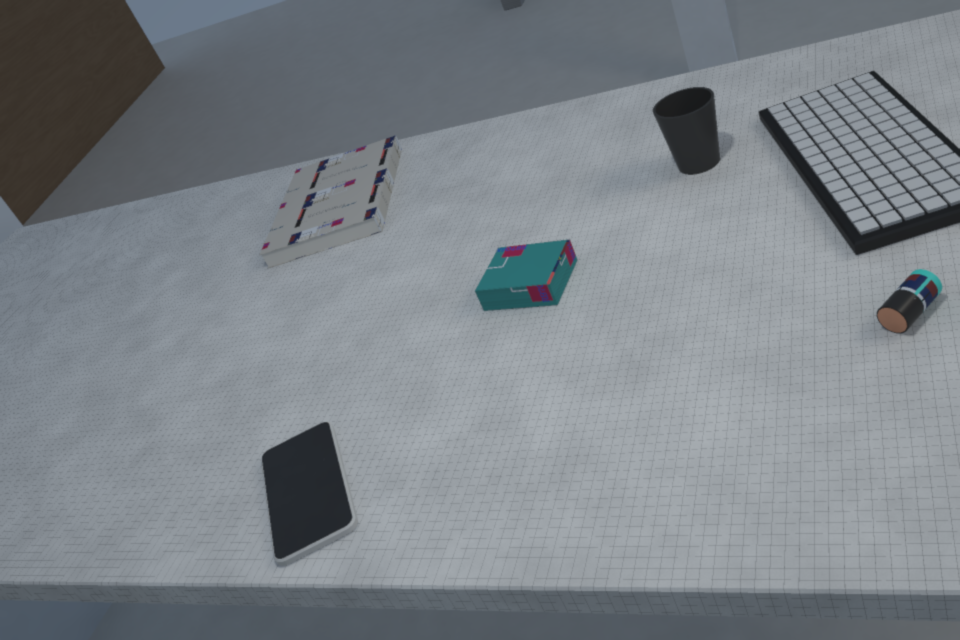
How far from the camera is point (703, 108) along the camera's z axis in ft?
3.13

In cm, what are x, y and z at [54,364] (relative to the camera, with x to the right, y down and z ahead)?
(-56.8, 5.9, 122.8)

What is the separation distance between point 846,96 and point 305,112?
3234mm

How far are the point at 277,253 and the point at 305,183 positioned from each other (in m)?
0.18

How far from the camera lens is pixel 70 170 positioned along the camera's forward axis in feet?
15.01

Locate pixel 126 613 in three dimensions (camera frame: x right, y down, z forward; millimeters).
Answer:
(-704, 584, 1832)

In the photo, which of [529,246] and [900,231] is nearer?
[900,231]

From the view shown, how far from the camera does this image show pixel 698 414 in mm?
720

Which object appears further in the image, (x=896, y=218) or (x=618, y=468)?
(x=896, y=218)

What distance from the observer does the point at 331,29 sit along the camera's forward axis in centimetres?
490.7

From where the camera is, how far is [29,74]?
4.47 meters

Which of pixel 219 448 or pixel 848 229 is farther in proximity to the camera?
pixel 219 448

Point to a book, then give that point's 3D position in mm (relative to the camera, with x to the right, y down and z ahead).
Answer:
[334,202], at (-198, -160, 1251)

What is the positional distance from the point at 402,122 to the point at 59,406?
245.5 centimetres

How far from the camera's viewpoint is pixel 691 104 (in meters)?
1.01

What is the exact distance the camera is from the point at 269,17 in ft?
18.74

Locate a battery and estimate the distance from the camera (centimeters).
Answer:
(909,301), 69.8 centimeters

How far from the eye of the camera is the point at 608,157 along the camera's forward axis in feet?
3.65

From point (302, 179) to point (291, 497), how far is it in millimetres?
668
